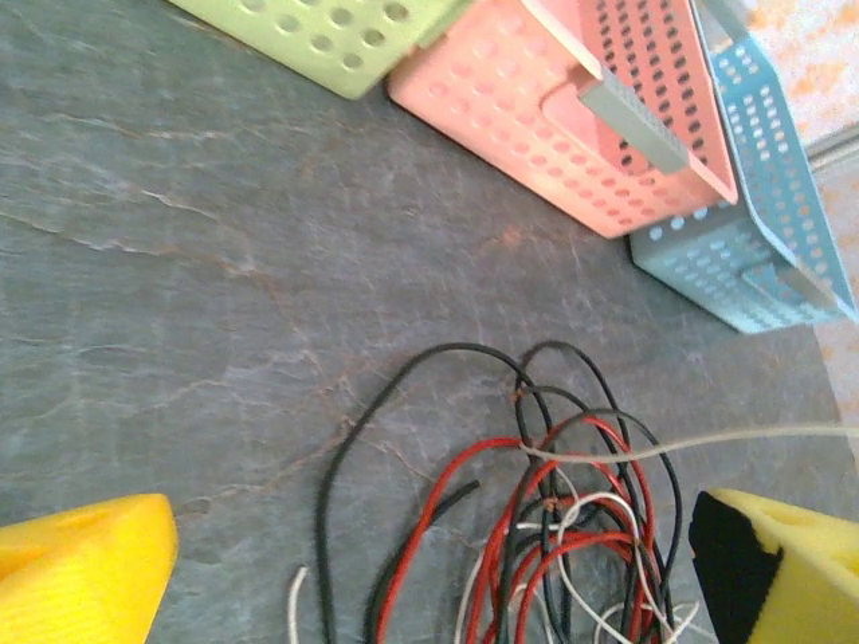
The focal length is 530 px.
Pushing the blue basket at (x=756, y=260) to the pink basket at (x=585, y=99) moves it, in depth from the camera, closer
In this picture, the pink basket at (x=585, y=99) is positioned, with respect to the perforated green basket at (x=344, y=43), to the right.
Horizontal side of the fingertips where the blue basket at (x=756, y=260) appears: right
